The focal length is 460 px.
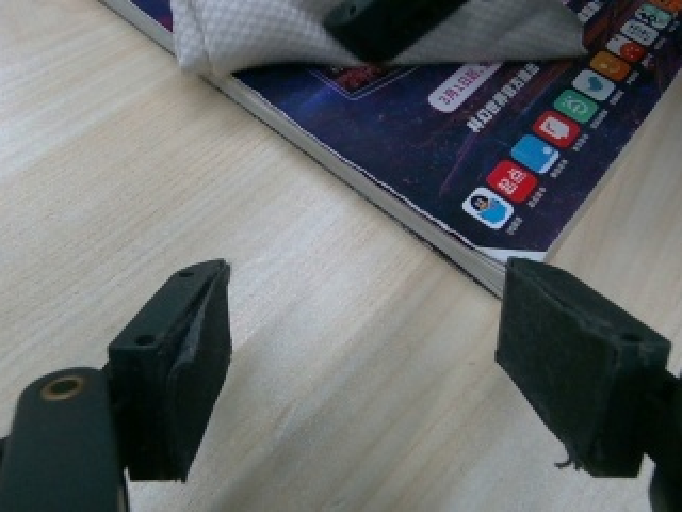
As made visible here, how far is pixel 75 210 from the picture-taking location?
0.133 m

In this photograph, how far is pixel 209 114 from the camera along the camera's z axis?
15.5 centimetres

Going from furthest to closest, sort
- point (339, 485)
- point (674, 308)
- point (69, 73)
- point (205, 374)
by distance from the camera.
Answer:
point (69, 73) → point (674, 308) → point (339, 485) → point (205, 374)

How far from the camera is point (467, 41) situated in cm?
16.0

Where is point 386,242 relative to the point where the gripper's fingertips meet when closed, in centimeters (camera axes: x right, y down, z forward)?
(0.6, -1.2, 2.4)

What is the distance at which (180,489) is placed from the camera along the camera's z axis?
10.3 centimetres

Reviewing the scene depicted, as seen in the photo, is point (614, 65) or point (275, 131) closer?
point (275, 131)

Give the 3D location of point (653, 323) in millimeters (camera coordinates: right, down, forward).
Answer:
(89, 19, 134)

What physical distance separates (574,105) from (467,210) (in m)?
0.064

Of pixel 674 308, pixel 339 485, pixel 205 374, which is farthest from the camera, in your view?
pixel 674 308

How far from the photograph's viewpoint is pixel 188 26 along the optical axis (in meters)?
0.141

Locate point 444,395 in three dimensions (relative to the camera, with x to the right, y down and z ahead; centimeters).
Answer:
(2.6, 3.6, 11.8)

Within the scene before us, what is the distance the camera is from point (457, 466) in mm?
111

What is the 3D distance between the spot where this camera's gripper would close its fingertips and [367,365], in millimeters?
22

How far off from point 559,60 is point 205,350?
16.5 cm

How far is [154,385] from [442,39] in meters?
0.144

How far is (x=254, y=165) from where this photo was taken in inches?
5.77

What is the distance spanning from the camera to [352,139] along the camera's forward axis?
0.475 ft

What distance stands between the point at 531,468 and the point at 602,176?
92mm

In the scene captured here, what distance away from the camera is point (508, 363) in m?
0.093

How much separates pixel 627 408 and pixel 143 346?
69mm

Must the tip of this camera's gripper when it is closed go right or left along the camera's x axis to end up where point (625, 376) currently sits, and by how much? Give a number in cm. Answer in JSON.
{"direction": "right", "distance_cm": 3.3}

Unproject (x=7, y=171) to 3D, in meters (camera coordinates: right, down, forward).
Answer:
(-0.101, -0.026, 0.137)

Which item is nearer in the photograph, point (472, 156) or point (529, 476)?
point (529, 476)

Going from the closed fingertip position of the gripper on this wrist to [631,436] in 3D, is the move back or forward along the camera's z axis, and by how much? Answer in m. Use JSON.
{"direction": "back", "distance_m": 0.046}
